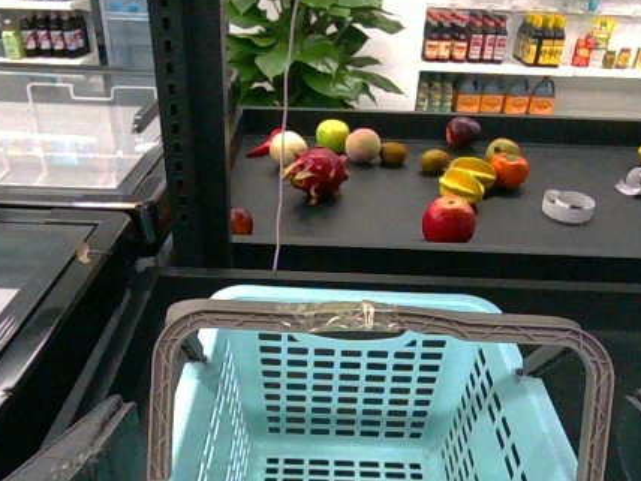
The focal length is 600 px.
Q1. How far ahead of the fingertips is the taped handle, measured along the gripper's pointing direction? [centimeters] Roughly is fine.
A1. 24 cm

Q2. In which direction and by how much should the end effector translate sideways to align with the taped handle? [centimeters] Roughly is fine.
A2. left: 9 cm

